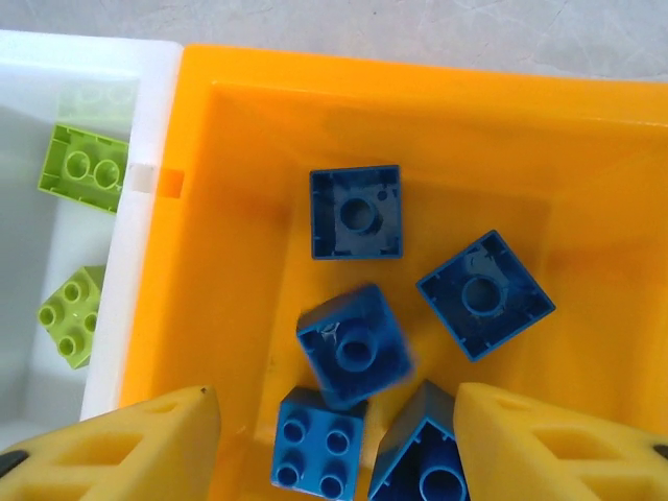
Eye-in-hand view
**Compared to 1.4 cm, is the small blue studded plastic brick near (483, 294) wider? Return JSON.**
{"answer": true}

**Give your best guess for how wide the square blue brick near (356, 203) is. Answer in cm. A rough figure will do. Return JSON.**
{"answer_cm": 3}

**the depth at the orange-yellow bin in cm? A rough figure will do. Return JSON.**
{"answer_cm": 11}

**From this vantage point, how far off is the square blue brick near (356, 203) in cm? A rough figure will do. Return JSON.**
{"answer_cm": 14}

